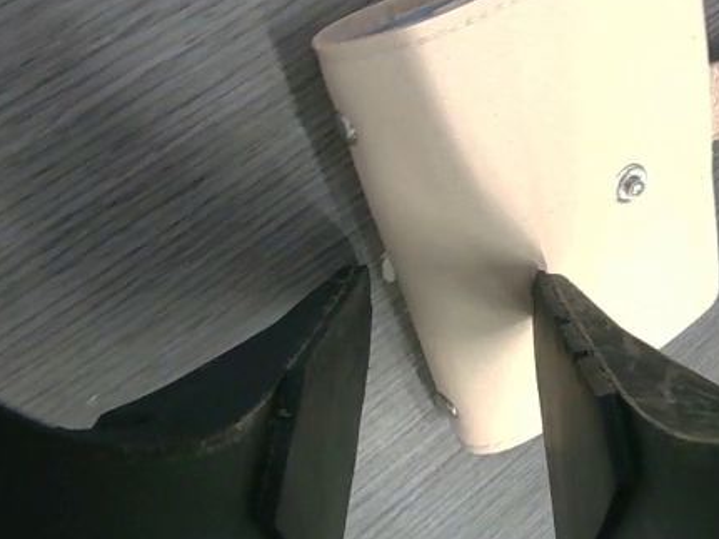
**How far to the left or right of where the gripper is pointing is the leather located at (516, 77)?**
right 1.3 cm

**What's the distance to the leather located at (516, 77) from the camera position?
Options: 12.6 cm | 6.1 cm**
12.6 cm

